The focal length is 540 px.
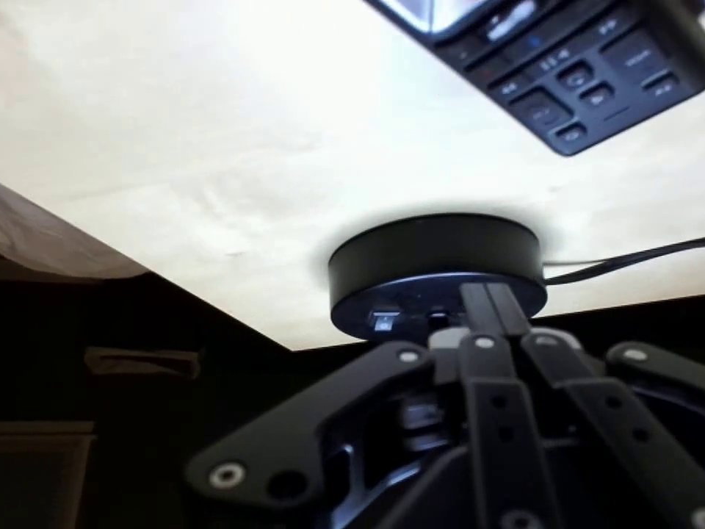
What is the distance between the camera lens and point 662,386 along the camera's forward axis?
10.8 cm

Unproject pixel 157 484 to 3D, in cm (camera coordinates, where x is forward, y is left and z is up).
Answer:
(222.1, 78.3, -88.9)

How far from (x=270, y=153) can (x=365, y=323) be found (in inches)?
5.13

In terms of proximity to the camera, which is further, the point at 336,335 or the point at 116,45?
the point at 336,335

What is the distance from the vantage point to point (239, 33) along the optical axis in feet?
0.50

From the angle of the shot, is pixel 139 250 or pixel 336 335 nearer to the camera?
pixel 139 250

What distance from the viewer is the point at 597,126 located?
154 mm

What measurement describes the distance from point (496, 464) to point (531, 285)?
0.687 ft

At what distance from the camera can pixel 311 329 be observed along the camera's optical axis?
41.9 cm

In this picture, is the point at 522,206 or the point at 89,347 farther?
the point at 89,347

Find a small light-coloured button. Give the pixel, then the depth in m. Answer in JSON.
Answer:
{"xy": [383, 321], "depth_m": 0.304}

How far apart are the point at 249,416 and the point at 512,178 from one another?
7.666ft

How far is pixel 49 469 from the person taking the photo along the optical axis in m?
2.16

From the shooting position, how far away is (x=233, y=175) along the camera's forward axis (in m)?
0.22

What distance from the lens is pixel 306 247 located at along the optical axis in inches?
11.09

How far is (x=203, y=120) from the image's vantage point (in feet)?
0.61

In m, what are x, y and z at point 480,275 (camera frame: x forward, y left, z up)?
(0.255, -0.062, -0.005)

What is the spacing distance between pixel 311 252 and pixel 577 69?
0.18 m
